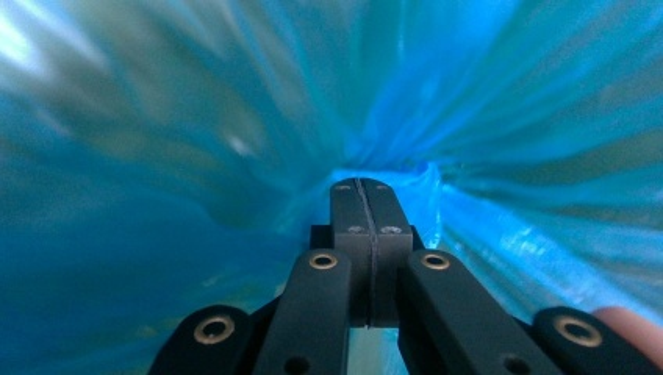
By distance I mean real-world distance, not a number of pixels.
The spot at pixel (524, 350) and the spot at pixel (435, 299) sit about 15 millimeters from each other.
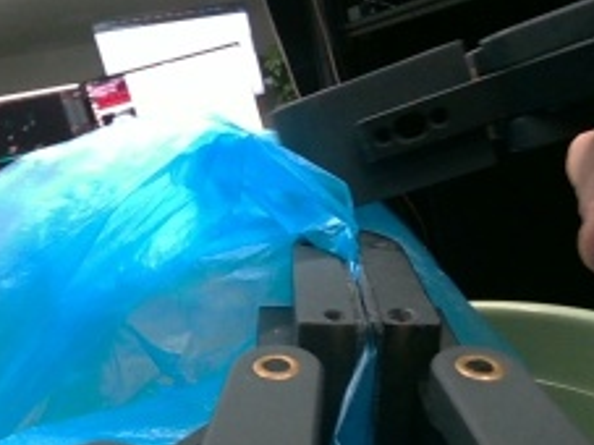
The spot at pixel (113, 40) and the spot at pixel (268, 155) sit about 4732 millimeters from each other.
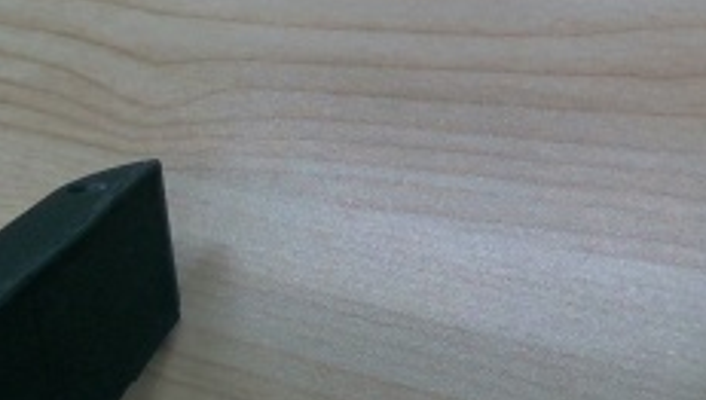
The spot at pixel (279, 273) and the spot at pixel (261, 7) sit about 50 millimeters from each other.
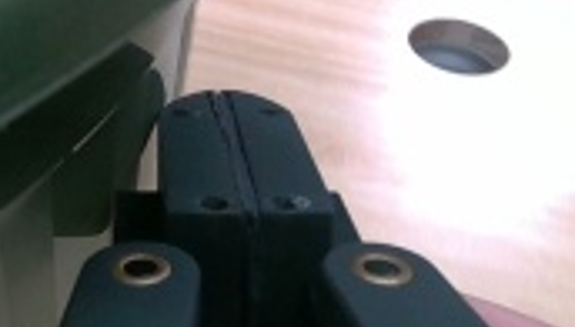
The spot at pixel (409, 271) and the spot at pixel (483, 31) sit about 344 millimeters from each other.
